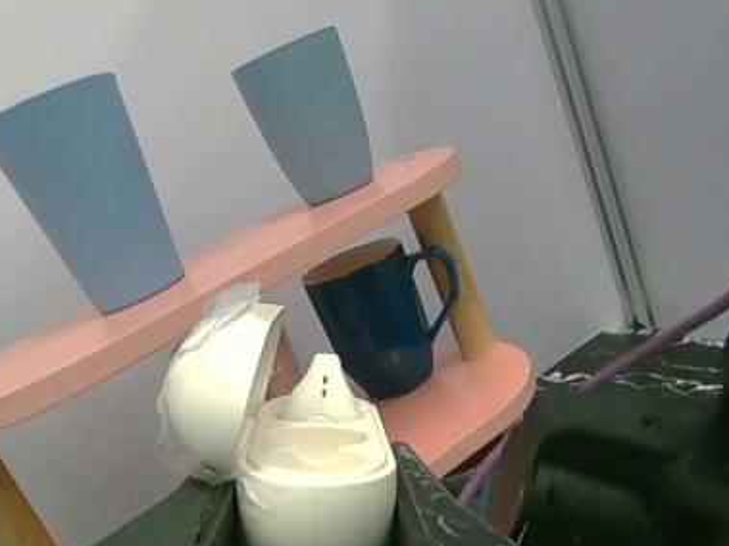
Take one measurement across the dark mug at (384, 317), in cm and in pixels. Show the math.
Physical size ≈ 10.7 cm
Edge pixels: (331, 343), (458, 283)
Size in the image = √((458 - 331)² + (343 - 283)²) = 140 px
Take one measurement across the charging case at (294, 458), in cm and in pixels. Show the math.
Physical size ≈ 2.6 cm
Edge pixels: (237, 488), (378, 415)
Size in the image = √((378 - 237)² + (488 - 415)²) = 159 px
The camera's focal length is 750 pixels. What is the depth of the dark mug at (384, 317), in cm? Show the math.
Distance from the camera = focal length × physical size / size in the image = 750 × 10.7 / 140 = 57.3 cm
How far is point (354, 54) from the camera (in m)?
0.796
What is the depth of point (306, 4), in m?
0.761
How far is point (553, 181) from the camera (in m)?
0.956
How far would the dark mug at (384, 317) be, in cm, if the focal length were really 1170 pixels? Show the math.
Distance from the camera = focal length × physical size / size in the image = 1170 × 10.7 / 140 = 89.4 cm
